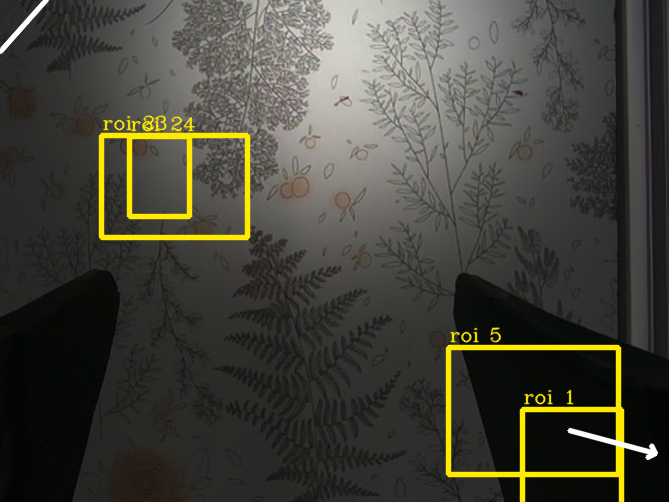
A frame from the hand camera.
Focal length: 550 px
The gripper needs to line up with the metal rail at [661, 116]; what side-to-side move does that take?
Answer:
18.9 cm to the right.
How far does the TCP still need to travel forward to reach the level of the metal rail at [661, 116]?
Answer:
13.3 cm.
